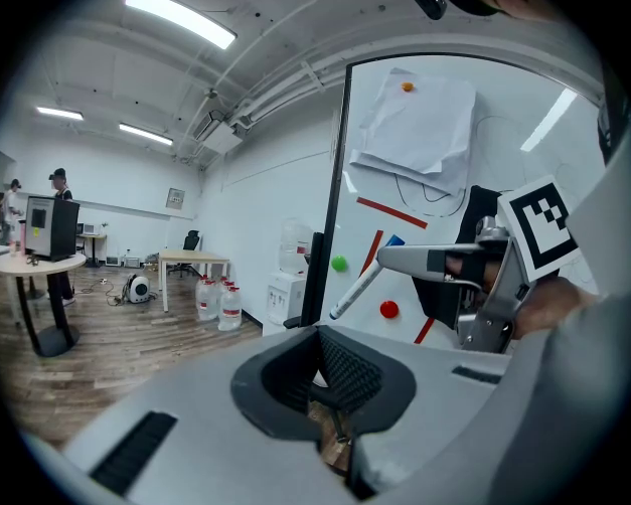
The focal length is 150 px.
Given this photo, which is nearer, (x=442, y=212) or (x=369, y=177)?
(x=442, y=212)

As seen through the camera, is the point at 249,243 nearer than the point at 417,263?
No

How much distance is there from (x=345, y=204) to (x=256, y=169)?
2.337 meters

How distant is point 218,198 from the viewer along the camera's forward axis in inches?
107.49

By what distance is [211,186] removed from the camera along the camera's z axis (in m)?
3.043

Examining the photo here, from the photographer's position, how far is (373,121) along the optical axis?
249 mm

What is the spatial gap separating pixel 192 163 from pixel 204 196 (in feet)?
3.888

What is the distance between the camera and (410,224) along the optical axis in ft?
0.732

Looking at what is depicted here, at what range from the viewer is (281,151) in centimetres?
178.5

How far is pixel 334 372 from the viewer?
0.079m

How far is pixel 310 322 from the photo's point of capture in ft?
0.986

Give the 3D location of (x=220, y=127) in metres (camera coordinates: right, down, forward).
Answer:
(-1.548, -2.061, 1.828)

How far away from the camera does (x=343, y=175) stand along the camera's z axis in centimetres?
28.7

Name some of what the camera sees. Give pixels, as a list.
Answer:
- marker (358, 292)

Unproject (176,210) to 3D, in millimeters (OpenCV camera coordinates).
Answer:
(-3659, -1105, 3110)

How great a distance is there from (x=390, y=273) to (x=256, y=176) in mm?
2378

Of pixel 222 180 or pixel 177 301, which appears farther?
pixel 222 180

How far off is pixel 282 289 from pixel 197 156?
4.361 m
